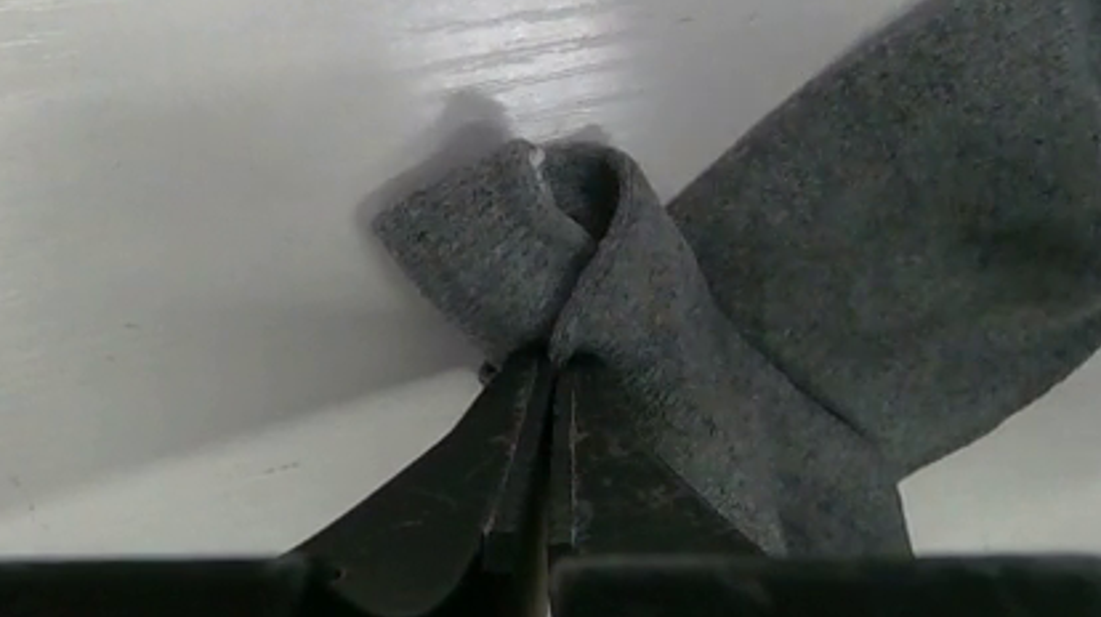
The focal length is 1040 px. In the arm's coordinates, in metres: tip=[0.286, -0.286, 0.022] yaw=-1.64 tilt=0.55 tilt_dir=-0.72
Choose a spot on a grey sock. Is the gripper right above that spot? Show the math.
Grey sock: at (942, 224)
Spot straight below the gripper: (532, 334)
Error right in the image: about 0.068 m
Error up in the image: about 0.010 m
Image right, in the arm's axes = (cos(yaw), sin(yaw)) = (cos(-1.64), sin(-1.64)) = (-0.069, -0.998)
Image up, in the arm's axes = (-sin(yaw), cos(yaw)) = (0.998, -0.069)
Move = error right * image right + error up * image up = 0.068 * (-0.069, -0.998) + 0.010 * (0.998, -0.069) = (0.005, -0.069) m
New position = tip + move = (0.286, -0.286) + (0.005, -0.069) = (0.291, -0.355) m
Length of the move = sqrt(0.005^2 + (-0.069)^2) = 0.069 m
Lined up (within 0.02 m)? 0.069 >= 0.02, so no
